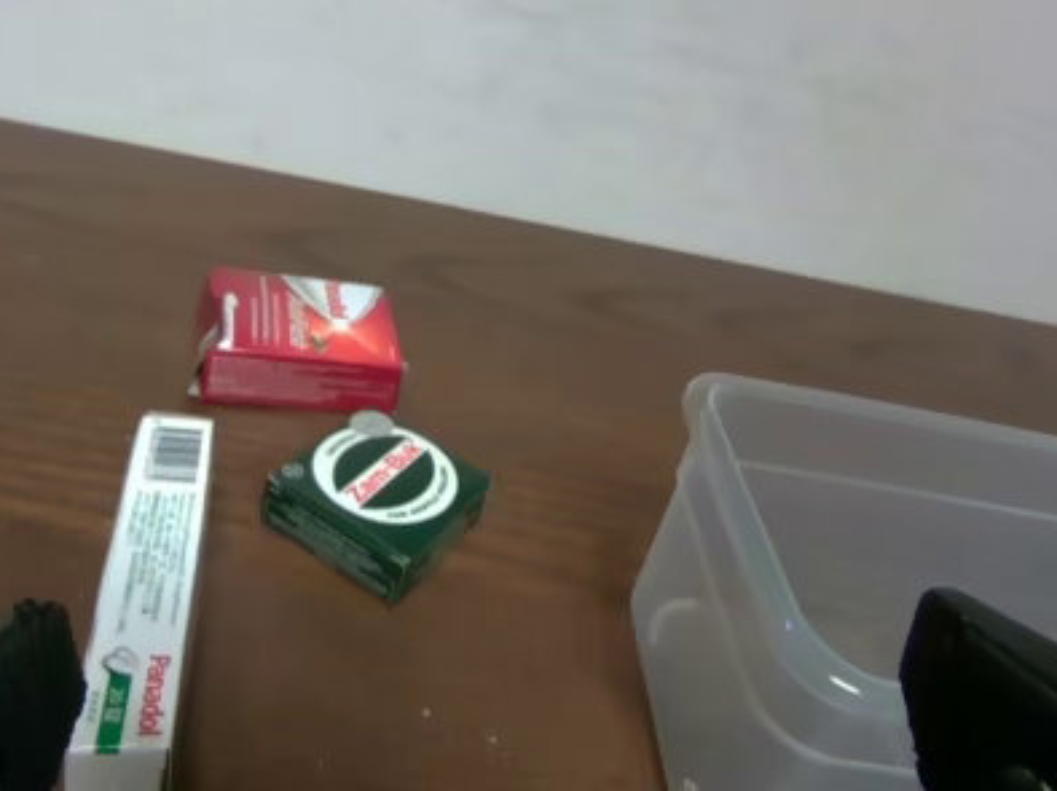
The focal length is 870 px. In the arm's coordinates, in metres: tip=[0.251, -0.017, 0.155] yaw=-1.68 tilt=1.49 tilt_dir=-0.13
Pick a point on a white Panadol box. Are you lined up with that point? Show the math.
White Panadol box: pixel (132, 666)
Where the gripper would land if lowered vertically: below the image
Error right in the image: about -0.054 m
Error up in the image: about 0.077 m
Image right, in the arm's axes = (cos(yaw), sin(yaw)) = (cos(-1.68), sin(-1.68)) = (-0.109, -0.994)
Image up, in the arm's axes = (-sin(yaw), cos(yaw)) = (0.994, -0.109)
Move = error right * image right + error up * image up = -0.054 * (-0.109, -0.994) + 0.077 * (0.994, -0.109) = (0.082, 0.045) m
New position = tip + move = (0.251, -0.017) + (0.082, 0.045) = (0.333, 0.028) m
Distance to move = sqrt(0.082^2 + 0.045^2) = 0.094 m
Lined up (within 0.02 m)? 0.094 >= 0.02, so no
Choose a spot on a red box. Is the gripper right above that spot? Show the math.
Red box: pixel (299, 339)
Where the gripper would land if lowered vertically: below the image
Error right in the image: about -0.043 m
Error up in the image: about 0.265 m
Image right, in the arm's axes = (cos(yaw), sin(yaw)) = (cos(-1.68), sin(-1.68)) = (-0.109, -0.994)
Image up, in the arm's axes = (-sin(yaw), cos(yaw)) = (0.994, -0.109)
Move = error right * image right + error up * image up = -0.043 * (-0.109, -0.994) + 0.265 * (0.994, -0.109) = (0.268, 0.014) m
New position = tip + move = (0.251, -0.017) + (0.268, 0.014) = (0.519, -0.003) m
Distance to move = sqrt(0.268^2 + 0.014^2) = 0.268 m
Lined up (within 0.02 m)? 0.268 >= 0.02, so no
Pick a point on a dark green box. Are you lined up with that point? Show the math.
Dark green box: pixel (376, 500)
Where the gripper would land if lowered vertically: below the image
Error right in the image: about 0.002 m
Error up in the image: about 0.179 m
Image right, in the arm's axes = (cos(yaw), sin(yaw)) = (cos(-1.68), sin(-1.68)) = (-0.109, -0.994)
Image up, in the arm's axes = (-sin(yaw), cos(yaw)) = (0.994, -0.109)
Move = error right * image right + error up * image up = 0.002 * (-0.109, -0.994) + 0.179 * (0.994, -0.109) = (0.178, -0.021) m
New position = tip + move = (0.251, -0.017) + (0.178, -0.021) = (0.429, -0.038) m
Distance to move = sqrt(0.178^2 + (-0.021)^2) = 0.179 m
Lined up (within 0.02 m)? 0.179 >= 0.02, so no
